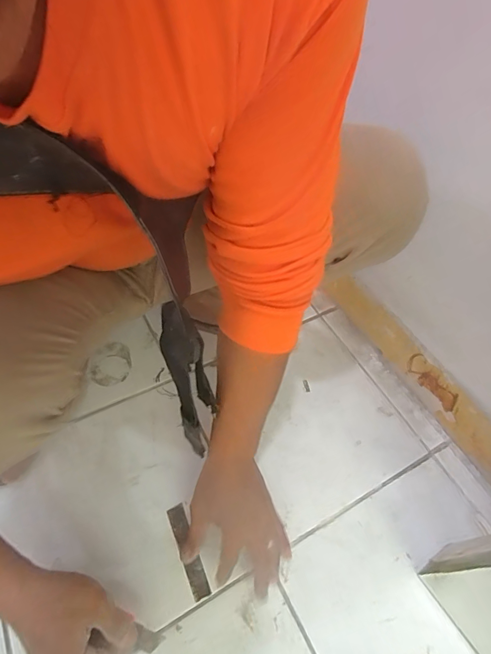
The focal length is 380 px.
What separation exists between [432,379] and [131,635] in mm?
510

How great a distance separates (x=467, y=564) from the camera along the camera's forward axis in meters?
0.41

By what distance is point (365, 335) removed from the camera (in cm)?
69.5

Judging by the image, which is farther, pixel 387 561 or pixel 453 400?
pixel 453 400

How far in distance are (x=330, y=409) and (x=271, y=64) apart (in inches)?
20.21

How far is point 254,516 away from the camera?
441 millimetres

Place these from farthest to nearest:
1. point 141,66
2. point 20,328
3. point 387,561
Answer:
point 387,561 > point 20,328 > point 141,66

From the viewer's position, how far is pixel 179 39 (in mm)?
180

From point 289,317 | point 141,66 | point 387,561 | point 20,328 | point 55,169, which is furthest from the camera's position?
point 387,561

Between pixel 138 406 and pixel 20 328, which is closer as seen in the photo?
pixel 20 328

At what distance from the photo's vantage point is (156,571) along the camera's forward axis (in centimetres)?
46.8

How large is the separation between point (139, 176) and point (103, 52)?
0.07m

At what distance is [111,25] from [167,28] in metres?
0.02

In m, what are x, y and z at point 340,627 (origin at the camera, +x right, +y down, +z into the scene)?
(0.114, 0.359, 0.455)

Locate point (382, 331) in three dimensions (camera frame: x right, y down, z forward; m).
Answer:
(0.236, 0.007, 0.656)

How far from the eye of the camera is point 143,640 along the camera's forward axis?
0.39 m

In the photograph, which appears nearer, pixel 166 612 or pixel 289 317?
pixel 289 317

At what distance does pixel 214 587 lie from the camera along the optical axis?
0.47 m

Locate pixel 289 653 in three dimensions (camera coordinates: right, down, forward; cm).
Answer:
(5.0, 37.4, 43.7)

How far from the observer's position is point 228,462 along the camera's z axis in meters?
0.44

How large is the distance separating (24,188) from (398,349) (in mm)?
575

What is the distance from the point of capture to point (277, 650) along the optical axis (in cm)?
43.9

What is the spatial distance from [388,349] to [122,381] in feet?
1.48
